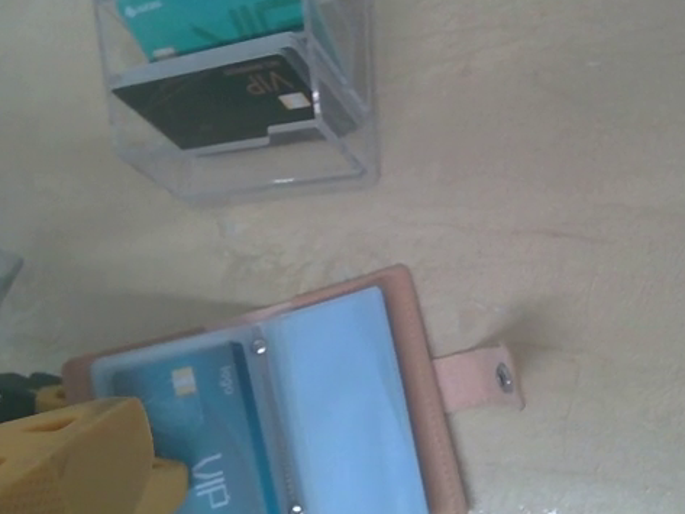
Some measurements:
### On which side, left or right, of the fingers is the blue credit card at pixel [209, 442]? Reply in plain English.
From what I can see, left.

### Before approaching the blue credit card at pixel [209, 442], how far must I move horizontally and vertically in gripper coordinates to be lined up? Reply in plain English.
The gripper should go 9.4 centimeters left and 11.8 centimeters down.

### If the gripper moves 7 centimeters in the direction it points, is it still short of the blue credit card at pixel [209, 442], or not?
Yes.

